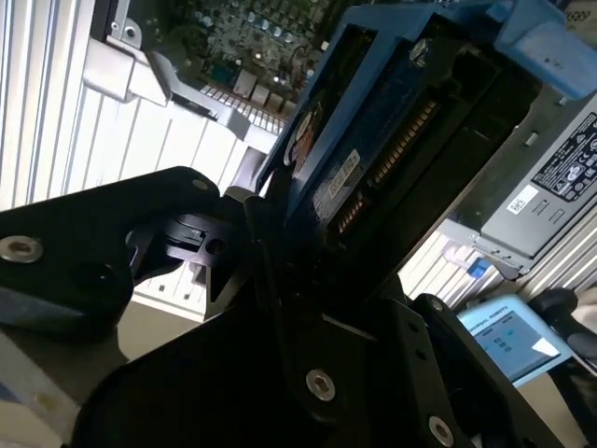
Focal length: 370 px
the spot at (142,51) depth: 26.3 centimetres
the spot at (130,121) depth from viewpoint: 45.2 centimetres
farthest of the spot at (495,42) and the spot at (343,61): the spot at (343,61)
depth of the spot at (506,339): 59.2 centimetres
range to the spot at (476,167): 8.7 centimetres
